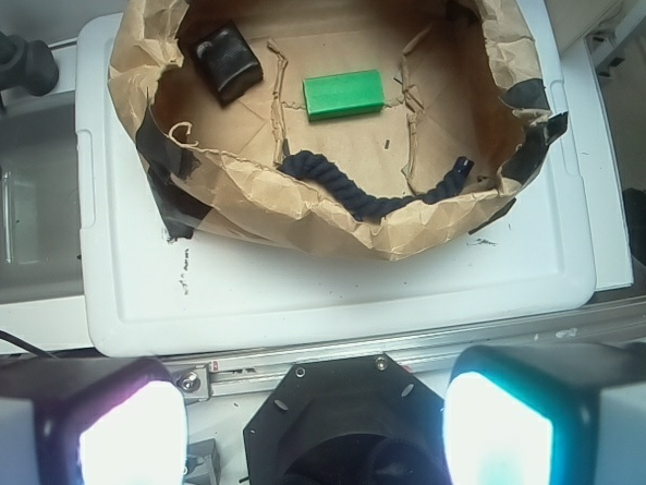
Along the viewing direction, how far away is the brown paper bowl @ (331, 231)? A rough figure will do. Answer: about 18 centimetres
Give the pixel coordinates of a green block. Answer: (344, 95)
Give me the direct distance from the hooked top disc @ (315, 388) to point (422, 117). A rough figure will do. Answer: I can't spot any hooked top disc.
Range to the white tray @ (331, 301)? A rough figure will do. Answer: about 28 centimetres
